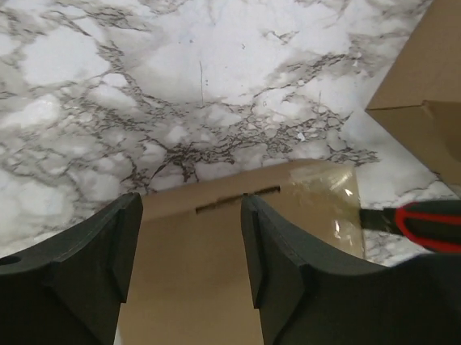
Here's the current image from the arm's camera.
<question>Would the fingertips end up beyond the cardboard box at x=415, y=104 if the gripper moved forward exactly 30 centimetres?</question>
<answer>Yes</answer>
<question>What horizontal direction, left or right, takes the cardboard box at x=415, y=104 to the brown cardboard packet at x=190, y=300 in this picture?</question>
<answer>left</answer>
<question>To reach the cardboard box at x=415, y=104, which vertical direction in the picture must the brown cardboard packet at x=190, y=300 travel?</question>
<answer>up</answer>
